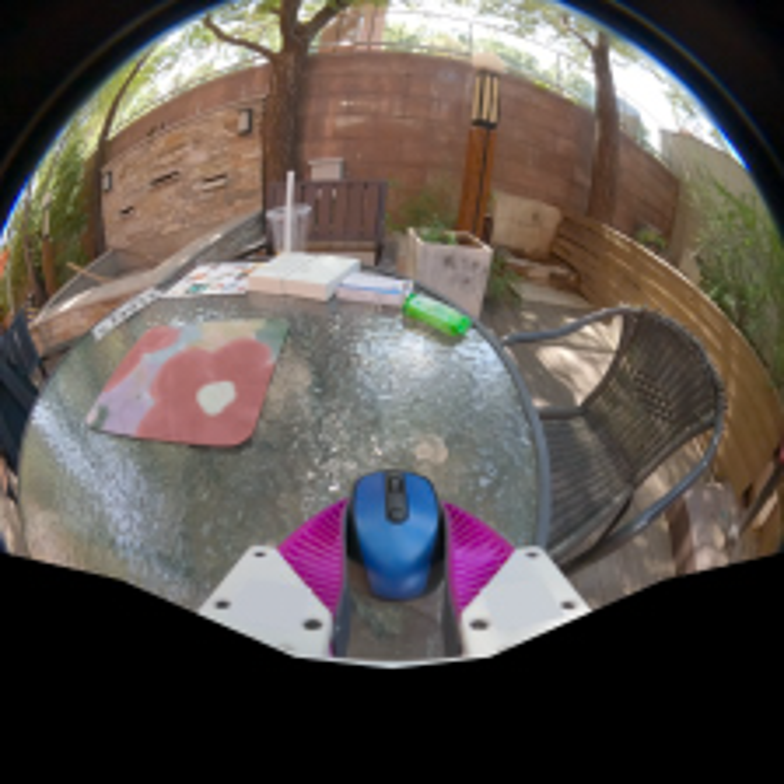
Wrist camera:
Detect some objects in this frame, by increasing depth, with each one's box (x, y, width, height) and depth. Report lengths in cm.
1. floral mouse pad: [88, 318, 199, 130], 28.2 cm
2. green plastic package: [402, 294, 70, 42], 39.0 cm
3. white book: [336, 273, 77, 31], 42.1 cm
4. white book: [248, 252, 112, 49], 43.3 cm
5. clear plastic cup: [266, 203, 46, 49], 48.1 cm
6. black wicker chair: [500, 308, 224, 266], 56.1 cm
7. wooden bench: [266, 182, 122, 84], 104.1 cm
8. stone planter: [406, 228, 88, 90], 158.1 cm
9. stone planter: [494, 192, 70, 70], 277.3 cm

